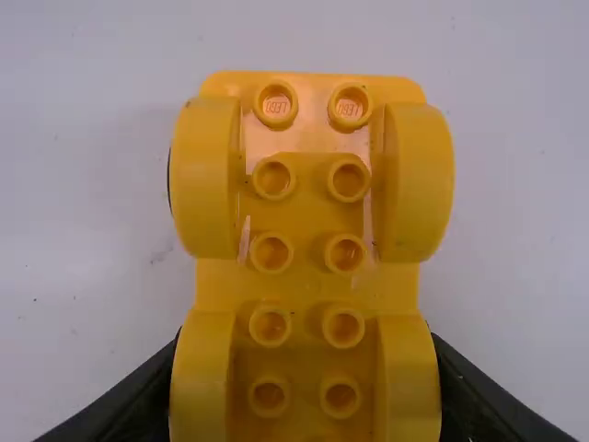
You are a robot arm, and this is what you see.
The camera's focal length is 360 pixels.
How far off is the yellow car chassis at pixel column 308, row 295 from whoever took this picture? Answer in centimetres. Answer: Somewhere near 8 centimetres.
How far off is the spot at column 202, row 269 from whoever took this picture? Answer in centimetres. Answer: Somewhere near 8 centimetres.
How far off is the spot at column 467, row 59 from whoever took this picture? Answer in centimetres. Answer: Somewhere near 12 centimetres.
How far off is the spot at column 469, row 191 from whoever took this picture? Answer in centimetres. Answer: Somewhere near 12 centimetres.
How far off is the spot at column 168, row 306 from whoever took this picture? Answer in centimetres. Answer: Somewhere near 12 centimetres.
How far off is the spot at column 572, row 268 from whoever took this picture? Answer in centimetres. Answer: Somewhere near 11 centimetres.
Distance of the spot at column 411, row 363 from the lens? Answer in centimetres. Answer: Around 7 centimetres.
